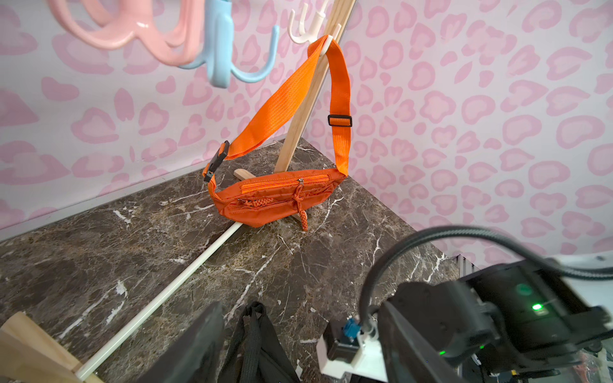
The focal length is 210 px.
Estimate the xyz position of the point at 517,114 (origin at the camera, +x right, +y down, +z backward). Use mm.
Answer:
(560, -183, -551)

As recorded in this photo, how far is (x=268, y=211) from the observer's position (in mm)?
480

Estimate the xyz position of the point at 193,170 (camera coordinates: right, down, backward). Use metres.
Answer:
(-0.263, -0.046, -0.535)

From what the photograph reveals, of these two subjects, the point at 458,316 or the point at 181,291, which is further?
the point at 181,291

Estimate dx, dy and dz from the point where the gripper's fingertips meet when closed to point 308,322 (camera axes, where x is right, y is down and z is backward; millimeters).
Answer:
(17, 178, -303)

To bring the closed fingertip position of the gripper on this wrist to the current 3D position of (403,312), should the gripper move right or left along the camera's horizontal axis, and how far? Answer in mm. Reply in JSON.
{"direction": "right", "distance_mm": 105}

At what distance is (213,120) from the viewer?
0.54 metres

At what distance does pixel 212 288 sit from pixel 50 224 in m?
0.28

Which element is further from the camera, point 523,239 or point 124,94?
point 523,239

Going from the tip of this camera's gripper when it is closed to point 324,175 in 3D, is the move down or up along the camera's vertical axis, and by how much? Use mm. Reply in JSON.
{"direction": "up", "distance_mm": 84}

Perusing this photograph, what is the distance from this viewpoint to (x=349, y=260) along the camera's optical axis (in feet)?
1.74

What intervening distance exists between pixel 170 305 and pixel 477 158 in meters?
0.82

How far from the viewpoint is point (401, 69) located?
652 mm

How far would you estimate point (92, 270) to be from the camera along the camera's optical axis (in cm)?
32.8

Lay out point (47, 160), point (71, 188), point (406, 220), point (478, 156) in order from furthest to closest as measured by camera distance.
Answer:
point (406, 220) → point (478, 156) → point (71, 188) → point (47, 160)

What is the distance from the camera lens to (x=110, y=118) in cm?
36.2

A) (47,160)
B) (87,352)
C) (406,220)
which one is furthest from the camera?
(406,220)

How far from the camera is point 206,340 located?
7.5 centimetres

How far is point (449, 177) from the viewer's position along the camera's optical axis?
0.69 metres

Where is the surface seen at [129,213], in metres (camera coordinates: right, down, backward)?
(-0.321, 0.040, -0.405)

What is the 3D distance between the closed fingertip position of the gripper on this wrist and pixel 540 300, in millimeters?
260

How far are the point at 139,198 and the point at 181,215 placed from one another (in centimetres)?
8.5

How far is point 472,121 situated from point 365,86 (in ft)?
1.07

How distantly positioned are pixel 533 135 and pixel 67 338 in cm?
98.8

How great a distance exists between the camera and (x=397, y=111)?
0.70m

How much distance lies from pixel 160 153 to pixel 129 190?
0.10 metres

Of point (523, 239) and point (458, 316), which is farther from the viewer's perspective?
point (523, 239)
